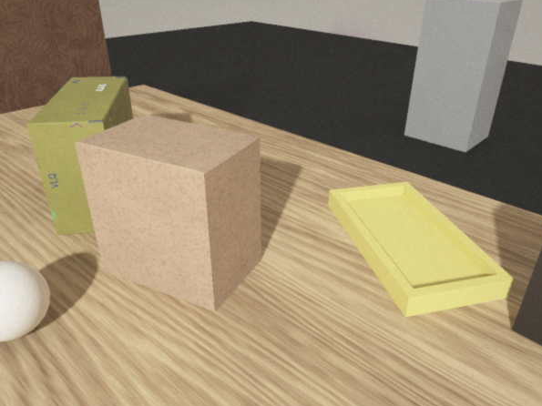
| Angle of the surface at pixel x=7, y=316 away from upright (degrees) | 12 |
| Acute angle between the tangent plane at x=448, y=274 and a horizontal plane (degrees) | 0 |
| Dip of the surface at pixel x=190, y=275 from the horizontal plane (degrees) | 90 |
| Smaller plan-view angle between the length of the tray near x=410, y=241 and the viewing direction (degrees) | 13 |
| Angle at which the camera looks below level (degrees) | 29 |
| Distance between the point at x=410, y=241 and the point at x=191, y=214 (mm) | 156 |
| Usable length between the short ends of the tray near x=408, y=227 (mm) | 118 |
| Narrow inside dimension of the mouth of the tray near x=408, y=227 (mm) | 56 |
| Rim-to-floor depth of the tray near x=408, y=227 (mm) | 8 |
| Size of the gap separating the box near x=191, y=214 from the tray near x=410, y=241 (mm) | 67 |
